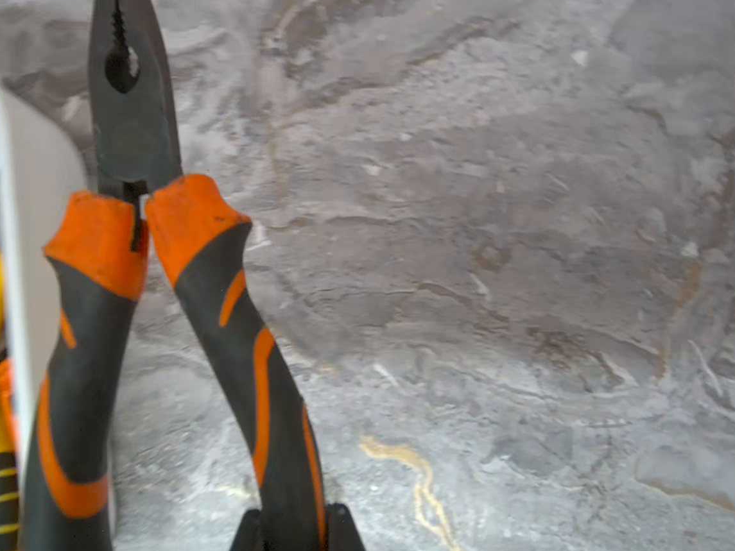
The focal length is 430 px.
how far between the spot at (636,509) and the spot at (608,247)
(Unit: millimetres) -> I'd say 103 mm.
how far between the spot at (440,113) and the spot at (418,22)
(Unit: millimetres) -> I'd say 41 mm.
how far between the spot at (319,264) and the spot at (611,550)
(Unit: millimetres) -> I'd say 168 mm.
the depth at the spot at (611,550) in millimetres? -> I'd estimate 197 mm.
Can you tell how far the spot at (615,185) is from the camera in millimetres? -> It's roughly 203 mm from the lens.
